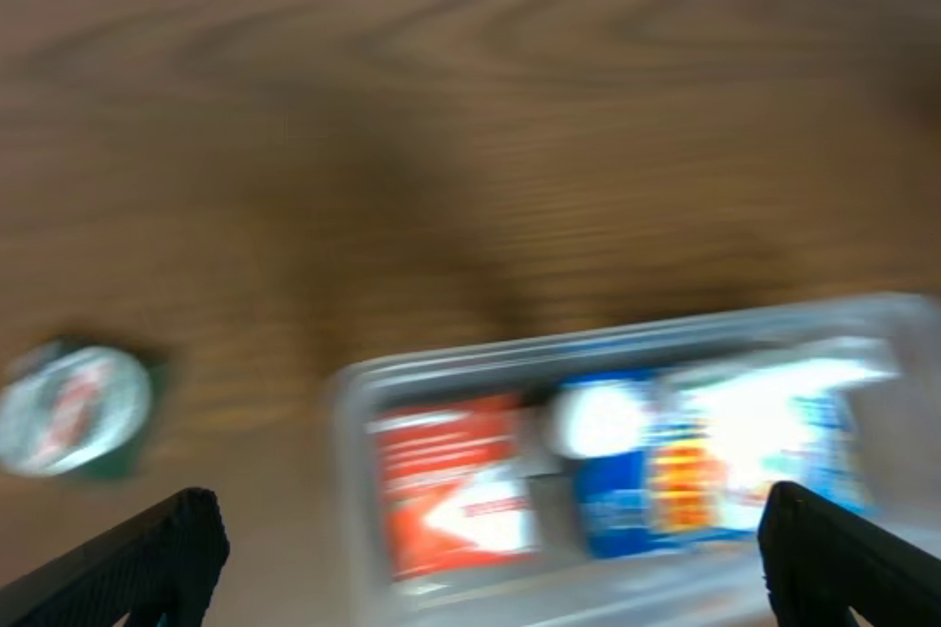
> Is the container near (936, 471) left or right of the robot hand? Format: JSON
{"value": "right"}
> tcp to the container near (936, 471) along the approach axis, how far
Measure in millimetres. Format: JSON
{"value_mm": 237}
